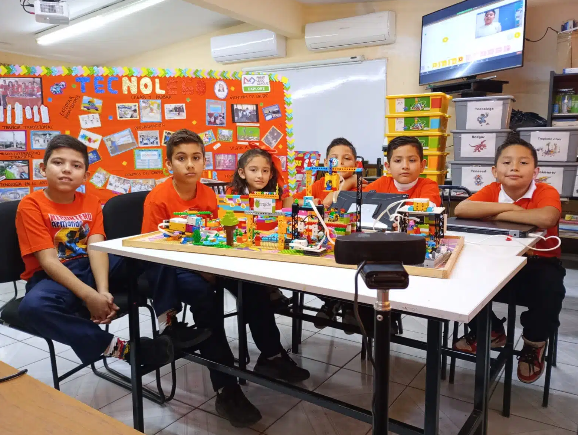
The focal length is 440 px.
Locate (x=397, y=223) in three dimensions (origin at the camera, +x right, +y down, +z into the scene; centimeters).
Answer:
(33, 2, 136)

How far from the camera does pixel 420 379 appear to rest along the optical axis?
195 cm

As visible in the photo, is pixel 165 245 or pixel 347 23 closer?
pixel 165 245

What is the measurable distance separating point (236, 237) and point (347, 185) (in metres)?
0.73

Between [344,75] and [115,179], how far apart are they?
3.33 meters

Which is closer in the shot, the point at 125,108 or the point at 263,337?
the point at 263,337

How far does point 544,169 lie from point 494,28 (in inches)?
51.7

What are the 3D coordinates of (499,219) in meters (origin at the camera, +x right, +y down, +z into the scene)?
(0.87, 0.01, 1.82)

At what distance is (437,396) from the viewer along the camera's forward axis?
1.01m

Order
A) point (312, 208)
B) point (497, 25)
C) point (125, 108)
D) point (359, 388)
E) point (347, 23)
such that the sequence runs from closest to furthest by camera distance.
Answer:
point (312, 208) → point (359, 388) → point (125, 108) → point (497, 25) → point (347, 23)

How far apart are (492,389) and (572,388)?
661 millimetres

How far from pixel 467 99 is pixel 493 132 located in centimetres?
35

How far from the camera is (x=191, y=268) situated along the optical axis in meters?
1.34

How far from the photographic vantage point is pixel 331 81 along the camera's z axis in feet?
17.5

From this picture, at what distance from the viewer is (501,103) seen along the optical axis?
353cm

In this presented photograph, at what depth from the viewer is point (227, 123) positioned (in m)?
3.09

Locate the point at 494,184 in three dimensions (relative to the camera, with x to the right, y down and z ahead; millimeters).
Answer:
(949, -151, 2037)

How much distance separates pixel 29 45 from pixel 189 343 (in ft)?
25.5

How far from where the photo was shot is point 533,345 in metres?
1.74

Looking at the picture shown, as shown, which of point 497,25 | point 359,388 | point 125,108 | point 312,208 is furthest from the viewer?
point 497,25

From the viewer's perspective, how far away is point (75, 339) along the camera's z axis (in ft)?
4.81

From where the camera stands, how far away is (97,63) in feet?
28.2

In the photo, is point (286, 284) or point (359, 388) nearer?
point (286, 284)
